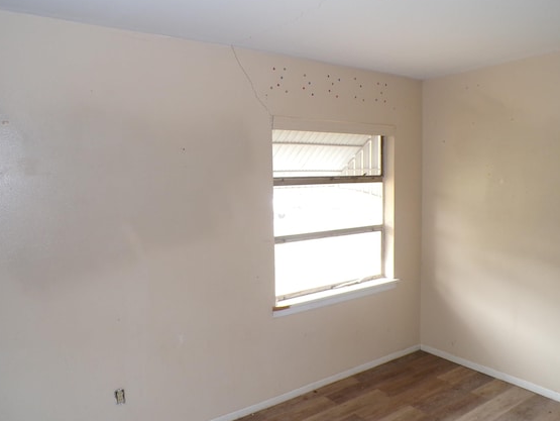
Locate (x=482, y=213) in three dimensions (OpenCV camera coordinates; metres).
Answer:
(1.68, 0.02, 3.43)

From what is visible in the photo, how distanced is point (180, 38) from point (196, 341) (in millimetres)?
1889

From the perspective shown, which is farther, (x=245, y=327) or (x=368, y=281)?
(x=368, y=281)

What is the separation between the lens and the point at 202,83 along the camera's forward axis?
2.54 metres

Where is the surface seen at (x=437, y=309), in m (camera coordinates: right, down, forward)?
(1.46, 0.92, 3.83)

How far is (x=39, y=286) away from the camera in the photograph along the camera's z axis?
209 cm

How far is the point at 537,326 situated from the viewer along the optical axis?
3.18 metres

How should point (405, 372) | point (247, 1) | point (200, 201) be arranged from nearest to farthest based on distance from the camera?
1. point (247, 1)
2. point (200, 201)
3. point (405, 372)

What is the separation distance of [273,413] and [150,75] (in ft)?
7.89

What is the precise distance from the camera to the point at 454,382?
132 inches

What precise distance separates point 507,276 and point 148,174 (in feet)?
9.36

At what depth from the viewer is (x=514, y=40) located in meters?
2.70

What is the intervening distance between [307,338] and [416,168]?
6.04 ft

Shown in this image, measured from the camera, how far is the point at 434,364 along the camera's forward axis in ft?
12.0

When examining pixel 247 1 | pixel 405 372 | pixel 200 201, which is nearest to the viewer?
pixel 247 1

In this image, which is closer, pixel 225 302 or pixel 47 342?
pixel 47 342

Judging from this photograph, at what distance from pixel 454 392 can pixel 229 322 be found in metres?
1.87

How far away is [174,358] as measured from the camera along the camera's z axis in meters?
2.54

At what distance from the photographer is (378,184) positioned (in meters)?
3.69

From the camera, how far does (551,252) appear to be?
10.1 feet

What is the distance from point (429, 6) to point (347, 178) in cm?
159

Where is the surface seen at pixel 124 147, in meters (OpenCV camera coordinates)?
(-0.89, -0.36, 2.30)
